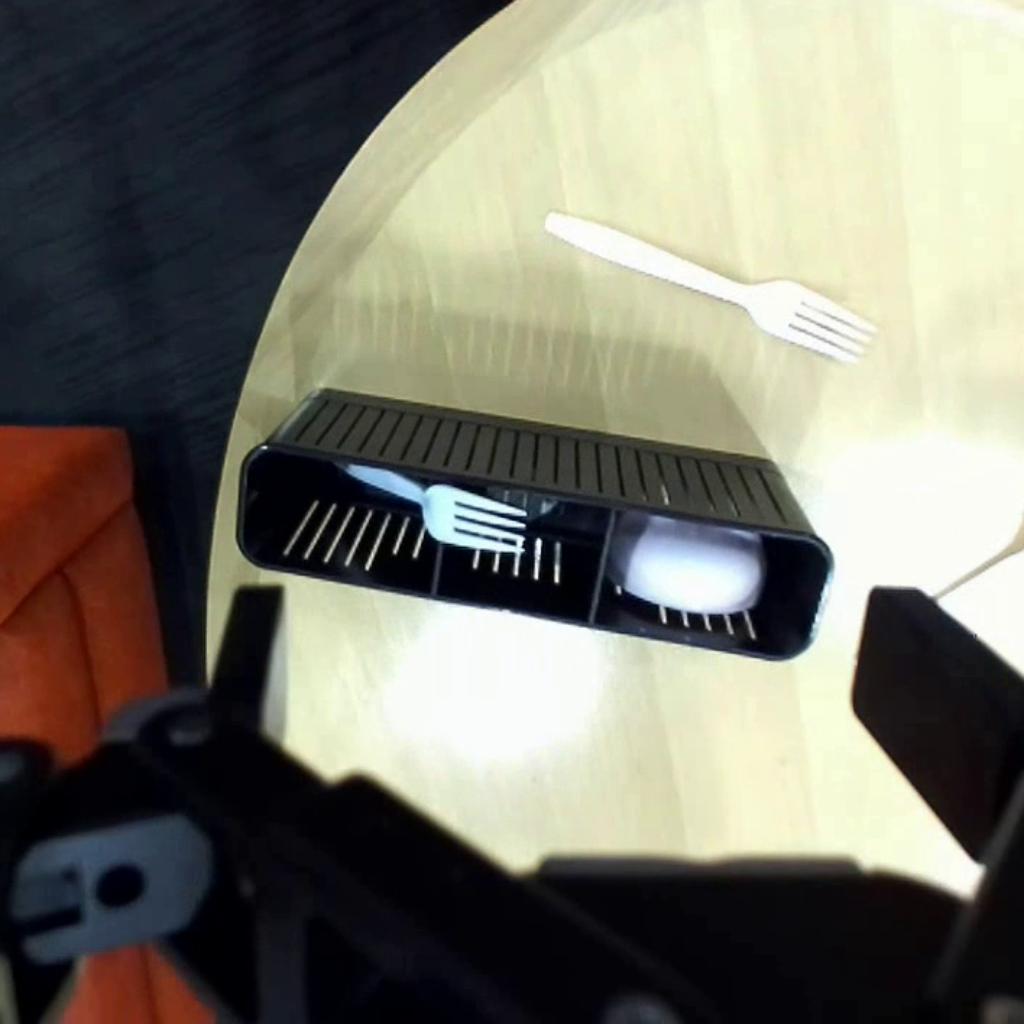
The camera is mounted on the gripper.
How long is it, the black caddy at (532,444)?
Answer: approximately 25.8 cm
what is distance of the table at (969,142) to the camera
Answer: approximately 46.9 cm
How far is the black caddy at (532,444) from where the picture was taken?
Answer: approximately 51.8 cm
